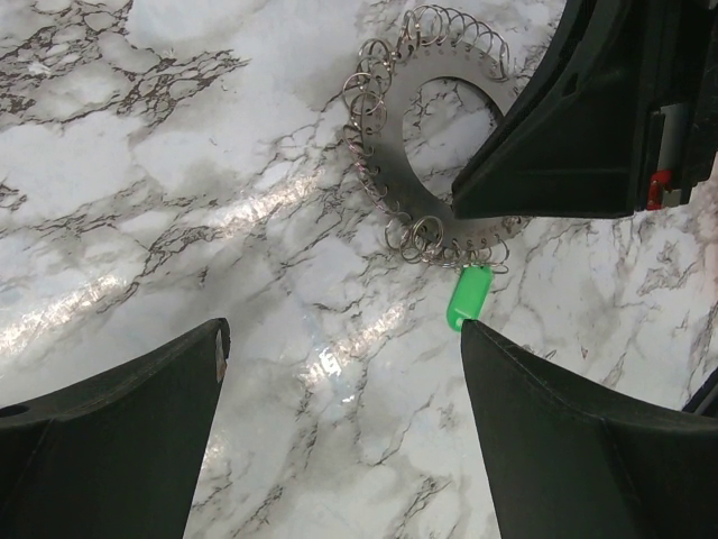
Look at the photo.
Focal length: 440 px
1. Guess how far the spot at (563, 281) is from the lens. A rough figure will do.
approx. 323 mm
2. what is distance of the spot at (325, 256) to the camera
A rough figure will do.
approx. 243 mm
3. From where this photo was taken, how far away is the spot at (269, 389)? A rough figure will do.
approx. 227 mm
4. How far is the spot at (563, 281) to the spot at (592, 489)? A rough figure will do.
approx. 282 mm
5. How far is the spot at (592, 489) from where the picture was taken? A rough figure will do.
approx. 67 mm
